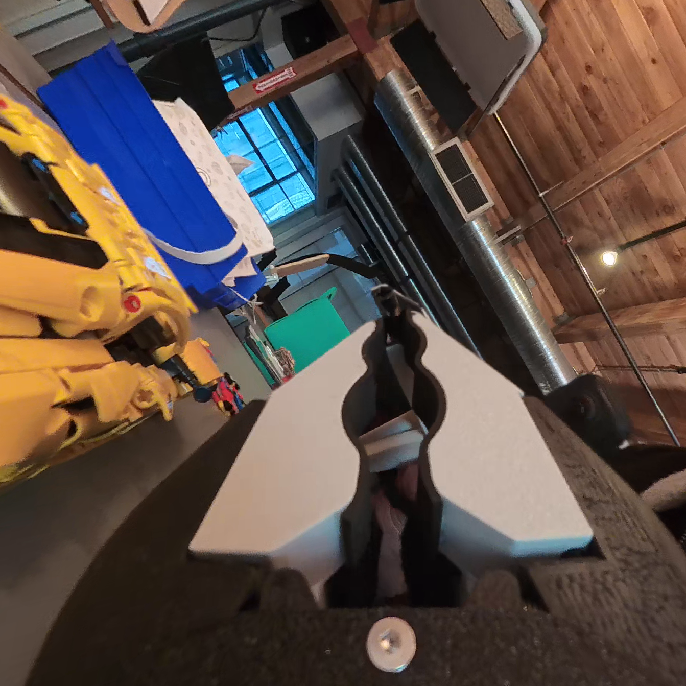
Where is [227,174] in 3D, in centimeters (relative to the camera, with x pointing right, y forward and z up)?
(-17.1, 68.4, 25.8)

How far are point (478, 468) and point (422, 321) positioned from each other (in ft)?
0.19

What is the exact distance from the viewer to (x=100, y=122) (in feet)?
1.72

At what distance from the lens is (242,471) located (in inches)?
3.13

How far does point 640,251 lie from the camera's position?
9.990 ft

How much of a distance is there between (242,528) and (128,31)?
5.54 meters

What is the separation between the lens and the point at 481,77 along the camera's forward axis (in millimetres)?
782

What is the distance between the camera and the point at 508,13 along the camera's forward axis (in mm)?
634

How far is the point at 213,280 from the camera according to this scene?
1.726 ft

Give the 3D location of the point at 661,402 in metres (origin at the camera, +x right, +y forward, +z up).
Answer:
(3.180, 3.649, -0.600)

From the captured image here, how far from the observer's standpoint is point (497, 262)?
12.134 ft

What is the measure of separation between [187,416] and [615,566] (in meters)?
0.30

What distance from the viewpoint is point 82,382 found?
114 mm

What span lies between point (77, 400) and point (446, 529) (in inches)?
4.14

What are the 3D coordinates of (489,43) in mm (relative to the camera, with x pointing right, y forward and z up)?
(266, 721, 529)

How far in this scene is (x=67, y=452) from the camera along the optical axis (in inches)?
6.09
